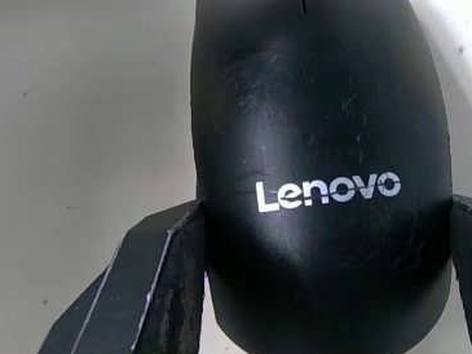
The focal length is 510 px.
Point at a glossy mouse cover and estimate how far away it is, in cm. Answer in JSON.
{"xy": [321, 135], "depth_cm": 9.1}
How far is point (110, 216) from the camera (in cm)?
13.3
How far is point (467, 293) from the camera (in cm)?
9.0
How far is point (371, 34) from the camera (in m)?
0.103
